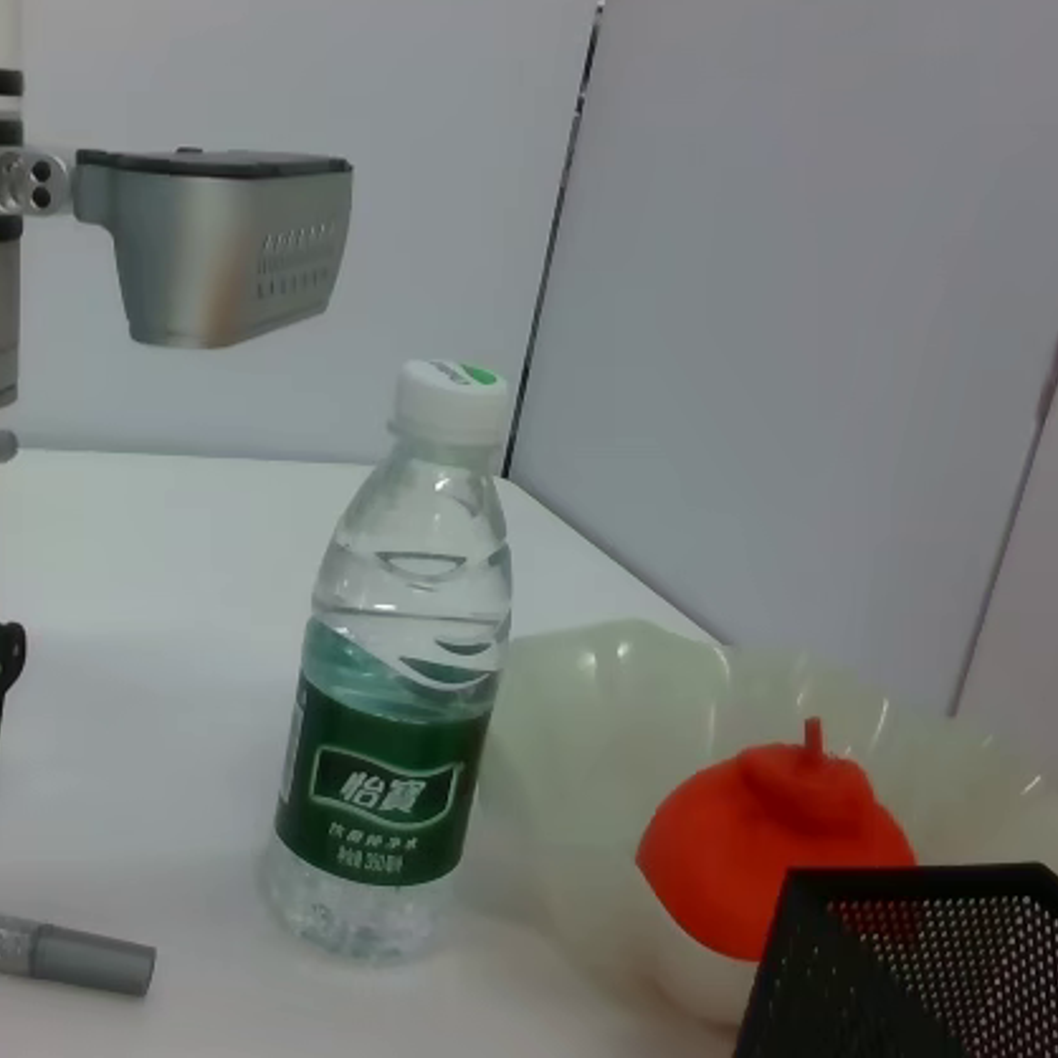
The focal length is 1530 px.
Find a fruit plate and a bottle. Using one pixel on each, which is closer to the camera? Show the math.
Fruit plate: at (616, 709), depth: about 58.7 cm
Bottle: at (413, 591), depth: about 43.2 cm
Comparison: 43.2 < 58.7
Closer to the camera: bottle
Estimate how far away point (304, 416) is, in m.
0.929
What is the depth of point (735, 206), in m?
0.773
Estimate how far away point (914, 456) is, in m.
0.649
